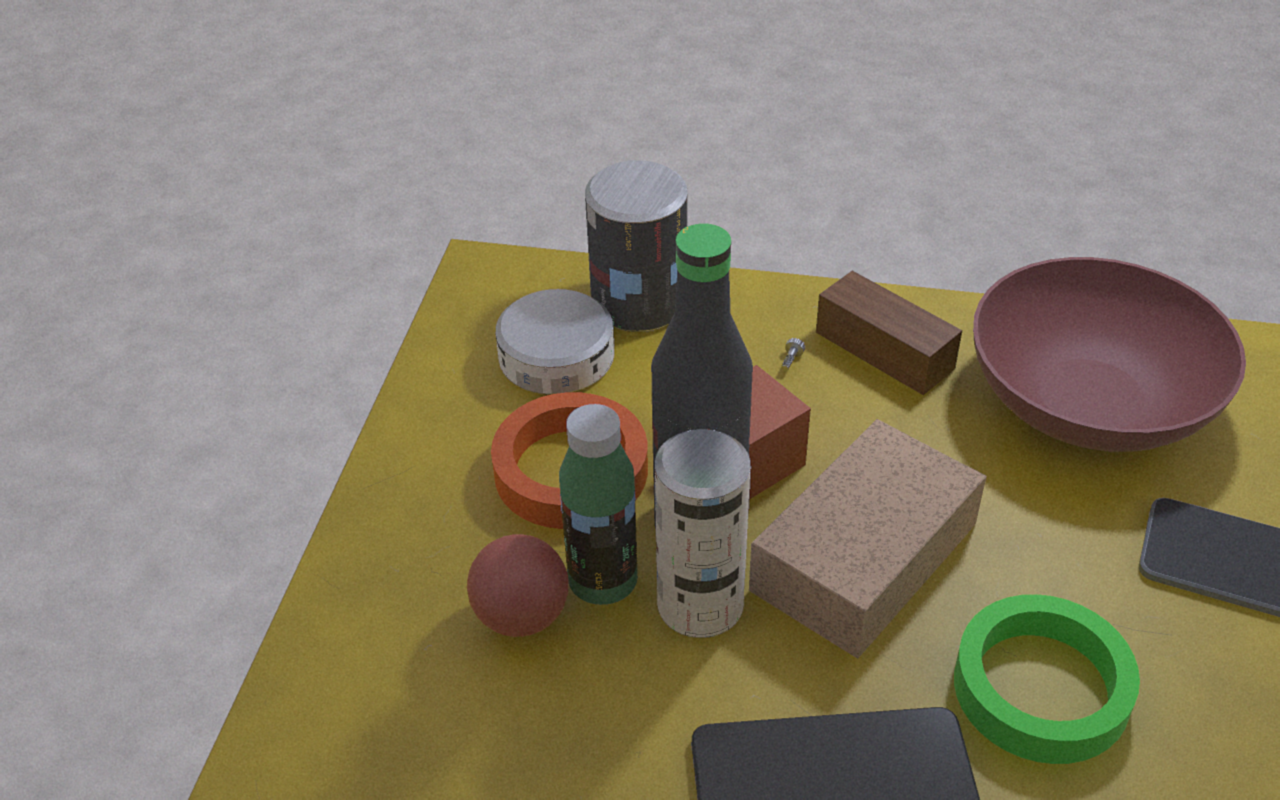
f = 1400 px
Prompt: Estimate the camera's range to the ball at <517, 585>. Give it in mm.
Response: Roughly 815 millimetres

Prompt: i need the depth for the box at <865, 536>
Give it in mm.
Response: Roughly 846 millimetres

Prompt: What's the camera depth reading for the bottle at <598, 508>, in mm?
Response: Roughly 809 millimetres

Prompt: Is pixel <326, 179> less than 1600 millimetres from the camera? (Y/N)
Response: N

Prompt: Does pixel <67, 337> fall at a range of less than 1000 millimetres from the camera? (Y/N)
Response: N

